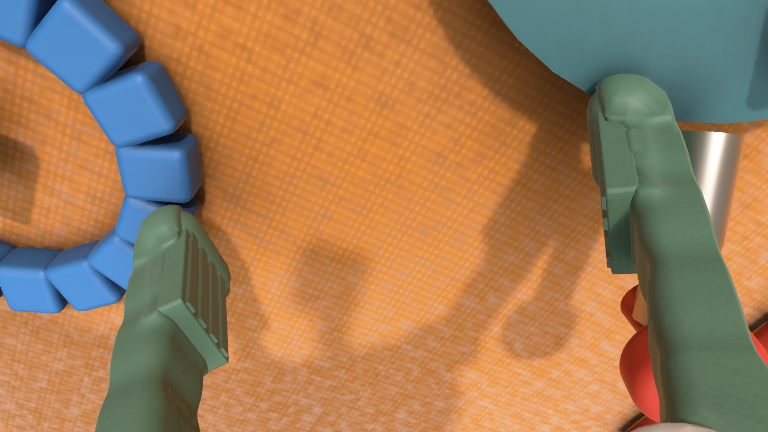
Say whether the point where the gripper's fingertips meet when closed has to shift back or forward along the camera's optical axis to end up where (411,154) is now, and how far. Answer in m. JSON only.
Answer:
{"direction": "forward", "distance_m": 0.019}

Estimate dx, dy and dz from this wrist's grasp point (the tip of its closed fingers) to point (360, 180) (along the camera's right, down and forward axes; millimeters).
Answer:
(-9, -4, 24)

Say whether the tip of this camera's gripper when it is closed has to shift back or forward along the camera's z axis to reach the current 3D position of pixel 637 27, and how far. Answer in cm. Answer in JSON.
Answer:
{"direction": "back", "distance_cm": 2.2}

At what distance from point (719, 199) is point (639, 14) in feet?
0.143

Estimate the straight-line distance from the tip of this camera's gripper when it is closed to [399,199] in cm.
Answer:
2.8

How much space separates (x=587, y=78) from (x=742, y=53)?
0.034 meters

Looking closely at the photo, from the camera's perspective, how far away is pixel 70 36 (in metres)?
0.122

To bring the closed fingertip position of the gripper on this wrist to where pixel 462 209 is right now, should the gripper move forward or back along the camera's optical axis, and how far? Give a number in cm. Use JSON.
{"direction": "forward", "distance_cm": 3.0}

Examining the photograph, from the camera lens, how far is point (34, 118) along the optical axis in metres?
0.149

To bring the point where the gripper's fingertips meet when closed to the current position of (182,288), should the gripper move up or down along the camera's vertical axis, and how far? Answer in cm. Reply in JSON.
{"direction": "down", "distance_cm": 2.2}

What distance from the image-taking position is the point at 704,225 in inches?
3.16

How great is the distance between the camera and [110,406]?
3.49 inches

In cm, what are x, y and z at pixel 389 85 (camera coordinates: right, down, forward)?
(0.2, -3.6, 14.3)

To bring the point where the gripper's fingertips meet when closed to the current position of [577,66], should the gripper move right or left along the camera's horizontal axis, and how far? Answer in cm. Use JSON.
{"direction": "right", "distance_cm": 4.3}

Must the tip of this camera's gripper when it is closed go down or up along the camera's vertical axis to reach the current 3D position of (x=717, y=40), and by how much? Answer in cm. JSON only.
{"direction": "up", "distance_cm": 3.2}

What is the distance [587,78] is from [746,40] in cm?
3.5

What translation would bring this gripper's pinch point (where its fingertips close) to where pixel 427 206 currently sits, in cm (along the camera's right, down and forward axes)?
(1.2, 0.4, 2.9)

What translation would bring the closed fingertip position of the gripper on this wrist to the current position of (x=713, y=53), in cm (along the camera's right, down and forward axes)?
(7.3, -3.0, -1.9)

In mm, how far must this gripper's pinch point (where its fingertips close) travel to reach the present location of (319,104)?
34

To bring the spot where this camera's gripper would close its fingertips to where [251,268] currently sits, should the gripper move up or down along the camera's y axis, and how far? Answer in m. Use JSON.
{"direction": "down", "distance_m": 0.025}
